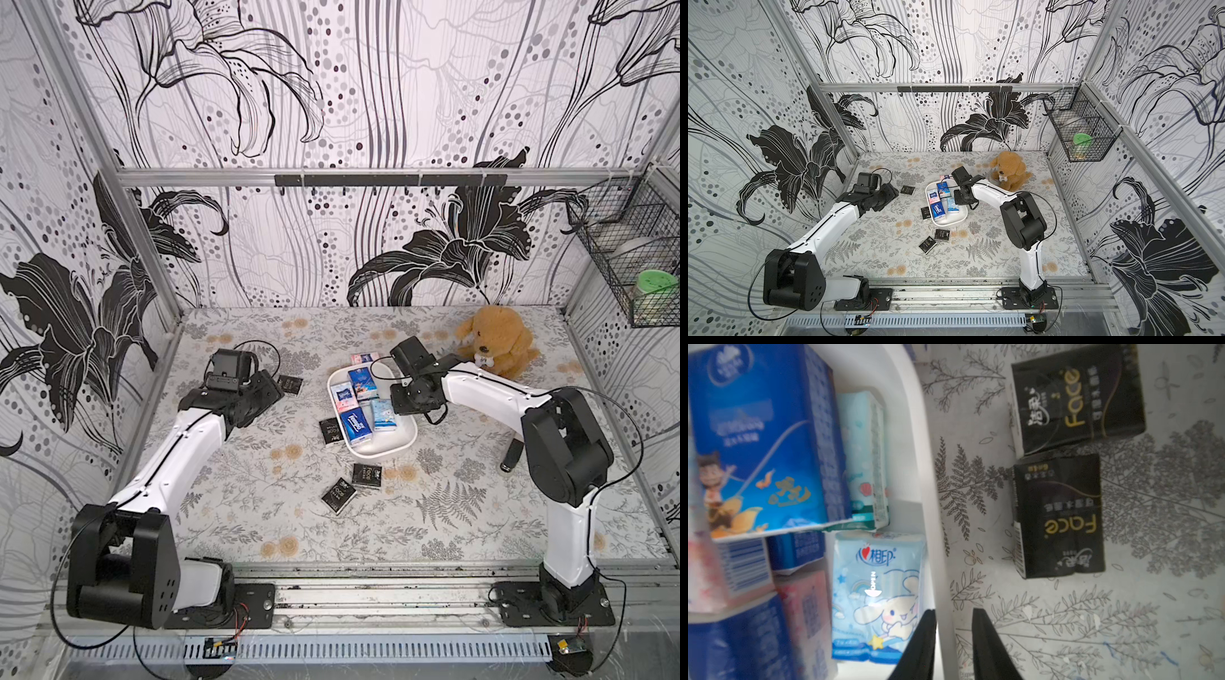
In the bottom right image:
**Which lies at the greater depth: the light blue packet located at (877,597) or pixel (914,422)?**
The light blue packet located at (877,597)

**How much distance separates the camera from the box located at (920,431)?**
About 6.6 cm

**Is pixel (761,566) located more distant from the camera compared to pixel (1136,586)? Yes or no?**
No

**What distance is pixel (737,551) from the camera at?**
About 9.5 cm

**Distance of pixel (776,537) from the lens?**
About 11.4 cm

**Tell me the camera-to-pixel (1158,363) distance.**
About 11.3 cm

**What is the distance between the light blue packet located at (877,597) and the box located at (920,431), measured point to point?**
About 8.9 cm

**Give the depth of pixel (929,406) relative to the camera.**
About 12.7 cm

